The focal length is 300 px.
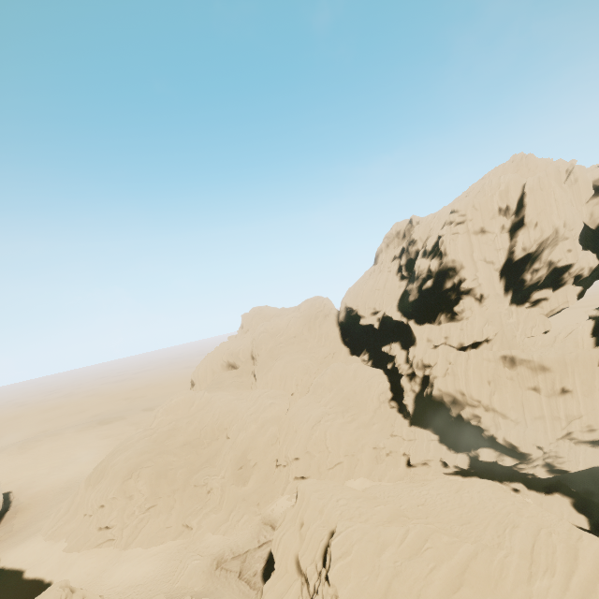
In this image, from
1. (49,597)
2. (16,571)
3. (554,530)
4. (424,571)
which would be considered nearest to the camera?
(424,571)

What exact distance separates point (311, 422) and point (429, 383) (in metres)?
18.3

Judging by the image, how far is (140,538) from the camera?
39.0 m

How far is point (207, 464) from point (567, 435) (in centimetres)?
4683

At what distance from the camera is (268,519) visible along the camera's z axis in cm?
4009

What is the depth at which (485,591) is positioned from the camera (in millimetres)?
18219

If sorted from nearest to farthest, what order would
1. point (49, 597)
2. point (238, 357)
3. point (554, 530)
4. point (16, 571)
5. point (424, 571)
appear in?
point (424, 571) → point (49, 597) → point (554, 530) → point (16, 571) → point (238, 357)

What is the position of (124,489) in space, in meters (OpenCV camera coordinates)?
(-23.40, 25.54, 40.16)

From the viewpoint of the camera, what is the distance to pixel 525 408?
36.5 metres

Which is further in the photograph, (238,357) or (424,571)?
(238,357)

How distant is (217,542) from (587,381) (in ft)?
158

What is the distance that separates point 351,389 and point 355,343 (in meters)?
16.2

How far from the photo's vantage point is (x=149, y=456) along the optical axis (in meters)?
43.2

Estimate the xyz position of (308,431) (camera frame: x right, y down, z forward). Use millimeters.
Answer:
(1337, 19912, 45031)

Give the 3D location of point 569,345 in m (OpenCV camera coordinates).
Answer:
(32.57, 5.59, 36.12)

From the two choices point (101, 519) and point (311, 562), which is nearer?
point (311, 562)

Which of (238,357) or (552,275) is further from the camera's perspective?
(238,357)

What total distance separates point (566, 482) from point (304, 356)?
140 ft

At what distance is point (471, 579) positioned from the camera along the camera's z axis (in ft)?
60.5

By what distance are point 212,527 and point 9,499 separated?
3949 cm

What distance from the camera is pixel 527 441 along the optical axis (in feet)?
115

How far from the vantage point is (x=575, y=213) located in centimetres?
4338

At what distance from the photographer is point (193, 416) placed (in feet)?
165
